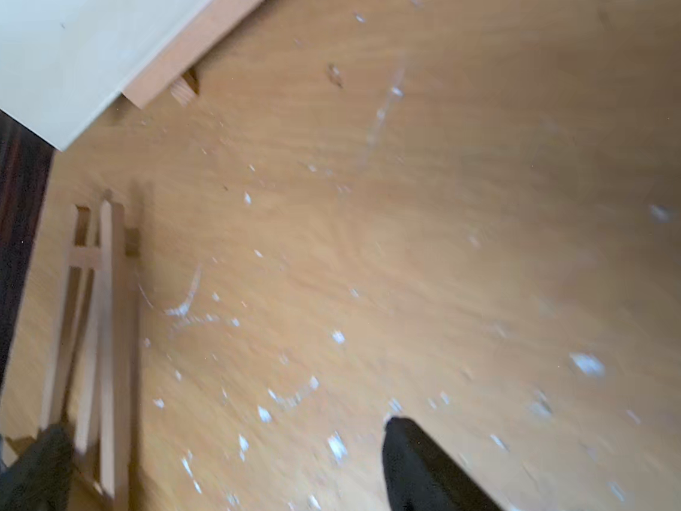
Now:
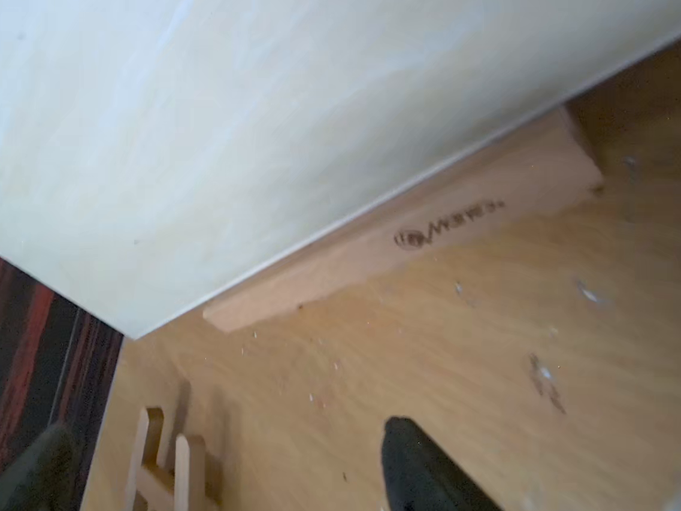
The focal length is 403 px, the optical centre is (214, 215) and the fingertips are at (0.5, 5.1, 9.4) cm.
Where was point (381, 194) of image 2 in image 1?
out of view
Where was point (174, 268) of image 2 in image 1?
[96, 54]
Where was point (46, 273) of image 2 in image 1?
out of view
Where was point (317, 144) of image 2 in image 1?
out of view
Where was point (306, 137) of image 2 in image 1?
out of view
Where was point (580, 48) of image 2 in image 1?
out of view
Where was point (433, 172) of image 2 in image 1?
out of view
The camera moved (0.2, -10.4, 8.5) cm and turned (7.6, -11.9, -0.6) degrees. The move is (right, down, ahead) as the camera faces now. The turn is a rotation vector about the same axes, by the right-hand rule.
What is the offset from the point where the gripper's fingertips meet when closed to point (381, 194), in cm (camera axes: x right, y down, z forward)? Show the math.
Match in image 1: out of view, so can't triangulate
Estimated depth ≈ 17.0 cm
Right of the camera = (x - centre x) · depth / focal length = (381 - 214) · 17.0 / 403 = 7.0 cm
Down from the camera = (y - centre y) · depth / focal length = (194 - 215) · 17.0 / 403 = -0.9 cm
Offset = (right, down, depth) - fingertips = (7.0, -0.9, 17.0) - (0.5, 5.1, 9.4) = (6.5, -6.0, 7.6) cm
Between the fingers? no
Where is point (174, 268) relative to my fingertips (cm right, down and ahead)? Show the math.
Match in image 1: (96, 54)
Lens distortion: small, but non-square pixels can throw off triangulation
Estimated depth ≈ 25.1 cm
Right of the camera ≈ -2.5 cm
Down from the camera ≈ 3.1 cm
Offset = (right, down, depth) - fingertips = (-2.5, 3.1, 25.1) - (0.5, 5.1, 9.4) = (-3.0, -2.0, 15.7) cm
Between the fingers? no
